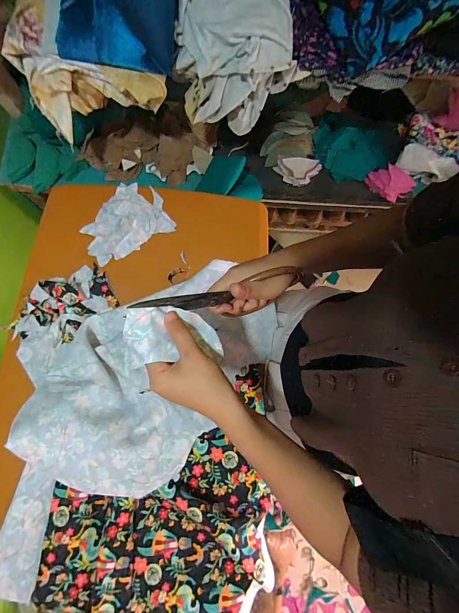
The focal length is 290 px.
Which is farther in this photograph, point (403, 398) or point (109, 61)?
point (109, 61)

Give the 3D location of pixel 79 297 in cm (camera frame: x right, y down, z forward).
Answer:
(-28.4, -1.7, 55.5)

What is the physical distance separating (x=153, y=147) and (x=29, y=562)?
871mm

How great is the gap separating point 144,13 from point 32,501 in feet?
2.54

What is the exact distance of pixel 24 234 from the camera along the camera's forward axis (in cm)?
91.5

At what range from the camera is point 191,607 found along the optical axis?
1.489 ft

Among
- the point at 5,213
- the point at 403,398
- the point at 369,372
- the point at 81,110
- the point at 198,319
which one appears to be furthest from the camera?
the point at 5,213

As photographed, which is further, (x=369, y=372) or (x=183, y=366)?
(x=183, y=366)

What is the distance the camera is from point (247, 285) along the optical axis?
0.30m

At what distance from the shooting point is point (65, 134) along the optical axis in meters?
0.55

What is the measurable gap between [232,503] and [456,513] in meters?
0.40

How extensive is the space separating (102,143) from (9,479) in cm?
76.1

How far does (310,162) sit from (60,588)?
3.108ft

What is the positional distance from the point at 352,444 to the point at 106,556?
0.44 metres

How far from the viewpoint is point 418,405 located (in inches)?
7.95

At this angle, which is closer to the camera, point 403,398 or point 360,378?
point 403,398

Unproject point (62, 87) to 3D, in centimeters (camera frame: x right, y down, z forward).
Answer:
(-28.3, -37.0, 49.6)

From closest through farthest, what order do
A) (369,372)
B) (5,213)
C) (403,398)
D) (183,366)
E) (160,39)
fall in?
(403,398), (369,372), (183,366), (160,39), (5,213)

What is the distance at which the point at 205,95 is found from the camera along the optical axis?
1.684ft

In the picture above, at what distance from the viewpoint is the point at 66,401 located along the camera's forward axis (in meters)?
0.45

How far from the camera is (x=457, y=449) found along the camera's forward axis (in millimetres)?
179

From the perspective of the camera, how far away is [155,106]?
513 mm

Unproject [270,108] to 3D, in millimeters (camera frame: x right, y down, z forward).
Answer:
(97, -468, 694)
